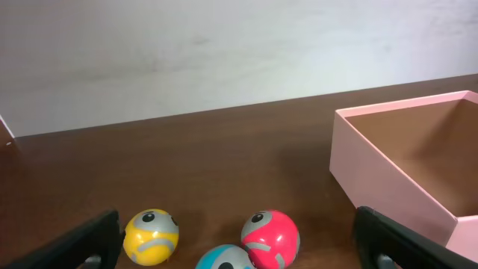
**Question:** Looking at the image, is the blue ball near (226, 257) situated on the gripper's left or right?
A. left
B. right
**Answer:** A

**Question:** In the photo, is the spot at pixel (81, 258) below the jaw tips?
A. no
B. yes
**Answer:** B

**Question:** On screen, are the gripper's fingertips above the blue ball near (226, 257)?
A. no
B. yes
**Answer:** B

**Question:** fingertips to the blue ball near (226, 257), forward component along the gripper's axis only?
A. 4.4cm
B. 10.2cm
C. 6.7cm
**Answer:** C

